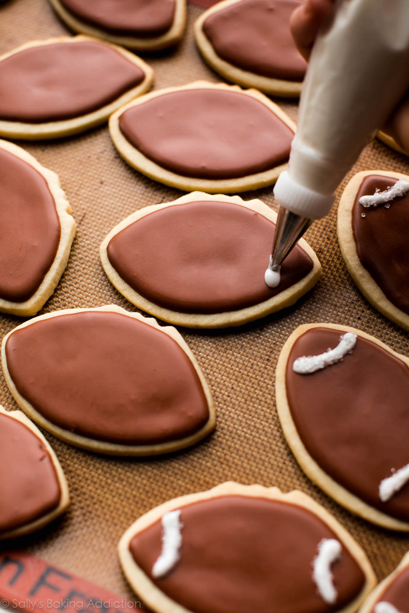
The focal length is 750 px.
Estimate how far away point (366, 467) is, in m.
0.279
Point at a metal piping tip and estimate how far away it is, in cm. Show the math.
Pixel: (284, 242)
Edge pixels: (268, 285), (295, 213)
Apparent size = sqrt((295 - 268)^2 + (285 - 213)^2) = 77 px
Actual size ≈ 2.9 cm
Distance from the camera = focal length * actual size / apparent size = 750 * 2.9 / 77 = 28.2 cm
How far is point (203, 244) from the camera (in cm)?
31.3
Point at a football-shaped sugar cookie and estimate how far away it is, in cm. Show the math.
Pixel: (203, 262)
Edge pixels: (100, 252), (319, 271)
Apparent size = sqrt((319 - 100)^2 + (271 - 252)^2) = 220 px
Actual size ≈ 9.1 cm
Distance from the camera = focal length * actual size / apparent size = 750 * 9.1 / 220 = 31.0 cm
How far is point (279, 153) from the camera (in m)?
0.334
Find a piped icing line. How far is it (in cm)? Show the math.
Pixel: (168, 544)
Edge pixels: (162, 576), (177, 508)
Apparent size = sqrt((177 - 162)^2 + (576 - 508)^2) = 70 px
Actual size ≈ 2.5 cm
Distance from the camera = focal length * actual size / apparent size = 750 * 2.5 / 70 = 26.8 cm
